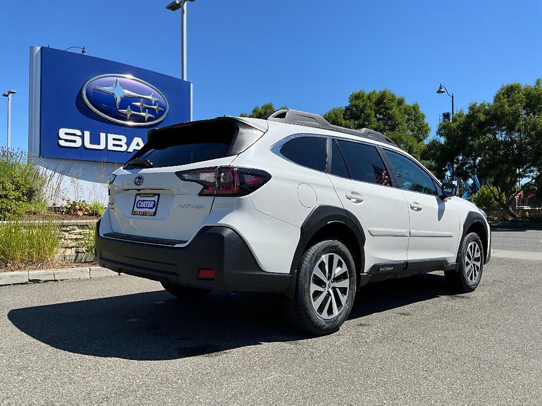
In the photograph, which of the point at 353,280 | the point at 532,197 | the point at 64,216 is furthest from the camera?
the point at 532,197

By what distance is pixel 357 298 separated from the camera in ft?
17.9

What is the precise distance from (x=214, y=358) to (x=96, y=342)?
3.26ft

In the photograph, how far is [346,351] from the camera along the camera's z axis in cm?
348

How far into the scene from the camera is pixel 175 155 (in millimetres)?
3854

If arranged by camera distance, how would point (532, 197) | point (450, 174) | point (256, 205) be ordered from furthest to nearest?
1. point (532, 197)
2. point (450, 174)
3. point (256, 205)

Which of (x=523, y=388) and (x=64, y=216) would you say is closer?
(x=523, y=388)

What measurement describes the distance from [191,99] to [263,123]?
38.5 feet

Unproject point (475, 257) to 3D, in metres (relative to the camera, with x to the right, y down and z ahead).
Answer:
(2.72, 0.73, 6.11)

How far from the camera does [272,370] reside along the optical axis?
10.0 ft

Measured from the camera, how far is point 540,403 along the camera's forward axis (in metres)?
2.60

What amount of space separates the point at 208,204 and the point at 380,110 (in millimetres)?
32599

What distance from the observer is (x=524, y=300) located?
5.38m

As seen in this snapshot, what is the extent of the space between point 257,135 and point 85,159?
9820mm

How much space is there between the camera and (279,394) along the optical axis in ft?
8.82

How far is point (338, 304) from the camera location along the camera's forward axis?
13.1ft

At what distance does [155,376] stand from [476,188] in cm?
3365

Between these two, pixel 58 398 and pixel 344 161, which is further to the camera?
pixel 344 161

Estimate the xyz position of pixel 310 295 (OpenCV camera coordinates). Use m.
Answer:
(0.32, 0.74, 3.70)

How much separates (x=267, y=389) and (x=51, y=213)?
807cm

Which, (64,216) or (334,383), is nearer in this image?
(334,383)

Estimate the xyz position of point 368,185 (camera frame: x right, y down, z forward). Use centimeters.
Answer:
(93, -17, 442)

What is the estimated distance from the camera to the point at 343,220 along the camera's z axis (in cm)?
393
